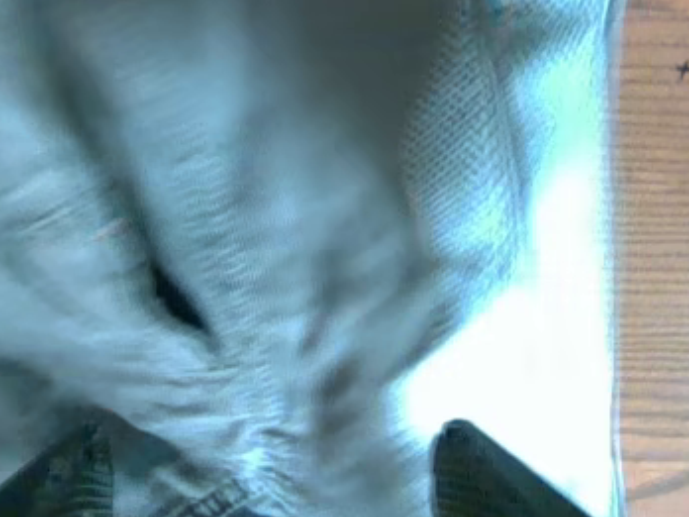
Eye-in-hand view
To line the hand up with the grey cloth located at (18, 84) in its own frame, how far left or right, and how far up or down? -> Move 2.9 inches to the left and 1.1 inches up.
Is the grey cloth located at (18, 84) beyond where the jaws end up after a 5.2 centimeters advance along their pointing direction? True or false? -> true
